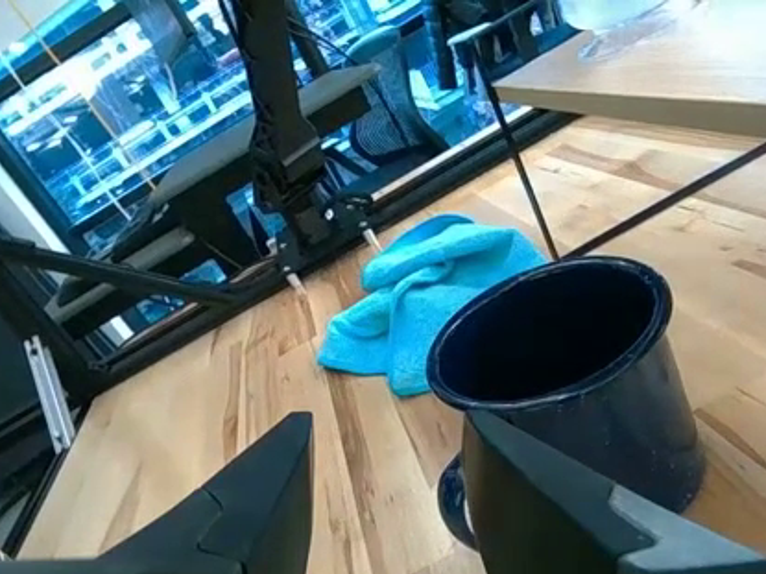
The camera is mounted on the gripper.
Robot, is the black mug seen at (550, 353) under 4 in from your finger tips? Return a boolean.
False

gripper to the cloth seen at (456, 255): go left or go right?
right

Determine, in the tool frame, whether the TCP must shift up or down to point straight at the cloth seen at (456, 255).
down

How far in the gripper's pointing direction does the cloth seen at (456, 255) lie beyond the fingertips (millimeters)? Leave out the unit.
403

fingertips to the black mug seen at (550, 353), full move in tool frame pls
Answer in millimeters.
right: 97; down: 60; forward: 184

